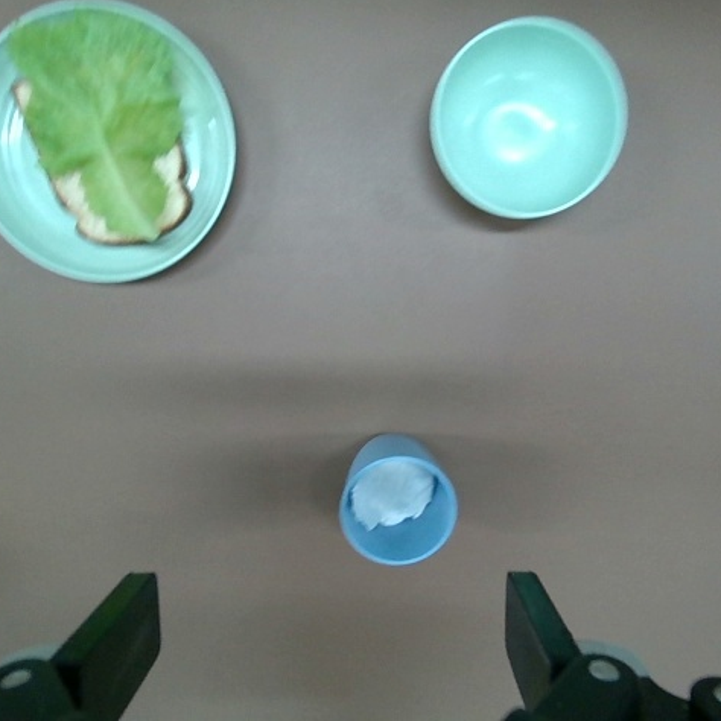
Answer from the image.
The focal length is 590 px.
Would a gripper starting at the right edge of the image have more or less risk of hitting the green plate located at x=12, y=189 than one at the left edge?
less

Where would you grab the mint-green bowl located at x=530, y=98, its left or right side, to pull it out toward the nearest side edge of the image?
right

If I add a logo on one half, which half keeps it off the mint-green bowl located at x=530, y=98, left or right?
left

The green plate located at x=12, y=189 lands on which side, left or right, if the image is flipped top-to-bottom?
left

